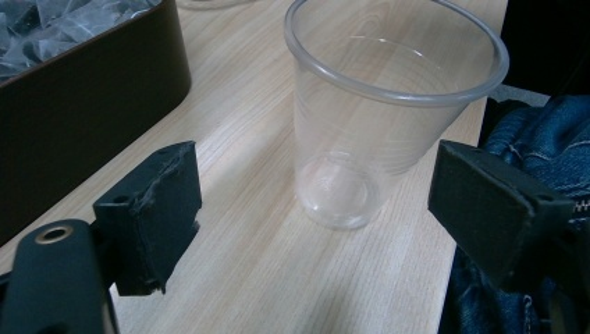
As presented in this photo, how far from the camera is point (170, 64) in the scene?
0.178 meters

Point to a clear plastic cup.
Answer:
[390,110]

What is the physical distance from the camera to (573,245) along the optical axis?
0.063 m

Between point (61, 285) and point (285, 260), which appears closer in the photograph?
point (61, 285)

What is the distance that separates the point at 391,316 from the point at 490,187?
85 mm

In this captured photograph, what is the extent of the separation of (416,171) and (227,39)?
0.619ft

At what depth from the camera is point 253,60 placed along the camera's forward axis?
0.242 m

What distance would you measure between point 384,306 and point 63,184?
166 mm

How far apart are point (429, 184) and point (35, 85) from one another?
0.198 m

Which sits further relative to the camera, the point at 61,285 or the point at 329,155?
the point at 329,155

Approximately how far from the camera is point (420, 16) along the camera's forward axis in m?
0.126

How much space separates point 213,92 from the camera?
0.214 m

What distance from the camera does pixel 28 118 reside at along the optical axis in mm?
122

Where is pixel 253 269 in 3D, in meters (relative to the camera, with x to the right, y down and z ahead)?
(-0.019, 0.048, 0.141)

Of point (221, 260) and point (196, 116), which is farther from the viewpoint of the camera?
point (196, 116)

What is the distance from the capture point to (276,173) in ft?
0.576

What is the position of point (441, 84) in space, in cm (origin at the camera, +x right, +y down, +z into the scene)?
(6.3, -3.5, 12.8)

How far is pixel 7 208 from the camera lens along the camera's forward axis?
0.131m
